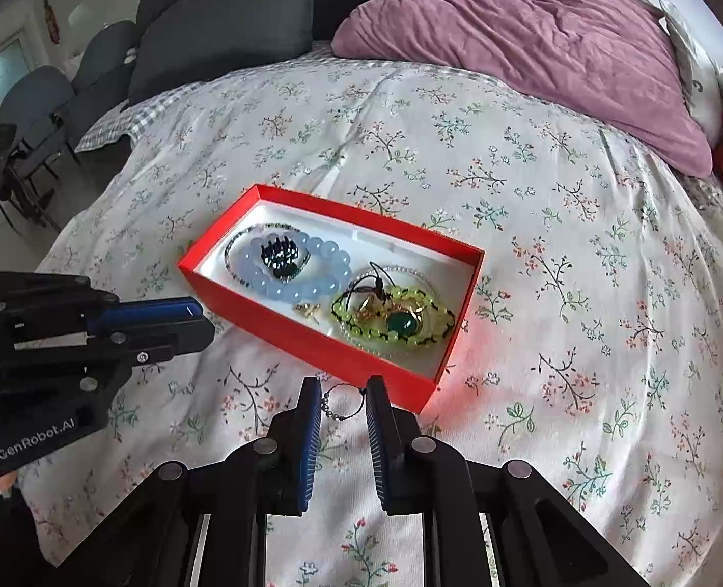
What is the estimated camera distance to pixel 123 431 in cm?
16.5

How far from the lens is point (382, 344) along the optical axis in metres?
0.166

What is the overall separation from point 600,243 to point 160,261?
0.425m

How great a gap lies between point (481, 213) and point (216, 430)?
27.4 cm

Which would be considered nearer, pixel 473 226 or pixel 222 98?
pixel 473 226

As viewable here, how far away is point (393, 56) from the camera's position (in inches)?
18.52

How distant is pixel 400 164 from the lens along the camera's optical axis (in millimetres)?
305

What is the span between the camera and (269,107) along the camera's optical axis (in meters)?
0.381

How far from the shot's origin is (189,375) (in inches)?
7.84

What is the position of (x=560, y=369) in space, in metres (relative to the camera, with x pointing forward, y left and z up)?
(0.184, -0.141, -0.051)

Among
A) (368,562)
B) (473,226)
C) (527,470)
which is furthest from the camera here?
(473,226)

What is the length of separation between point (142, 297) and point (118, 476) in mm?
159

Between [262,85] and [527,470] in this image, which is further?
[262,85]

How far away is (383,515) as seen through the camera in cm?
14.3

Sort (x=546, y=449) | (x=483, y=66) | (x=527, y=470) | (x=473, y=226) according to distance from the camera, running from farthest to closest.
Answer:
(x=483, y=66) → (x=473, y=226) → (x=546, y=449) → (x=527, y=470)

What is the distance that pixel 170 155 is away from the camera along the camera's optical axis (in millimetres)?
427

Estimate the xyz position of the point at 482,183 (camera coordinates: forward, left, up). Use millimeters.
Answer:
(285, -122, 111)

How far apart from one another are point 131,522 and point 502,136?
406mm

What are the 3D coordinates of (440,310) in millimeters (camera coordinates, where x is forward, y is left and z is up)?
(165, -42, -9)

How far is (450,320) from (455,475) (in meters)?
0.102

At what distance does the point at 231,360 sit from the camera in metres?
0.203

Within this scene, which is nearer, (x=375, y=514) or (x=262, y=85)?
(x=375, y=514)

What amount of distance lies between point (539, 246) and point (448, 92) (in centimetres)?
24.7
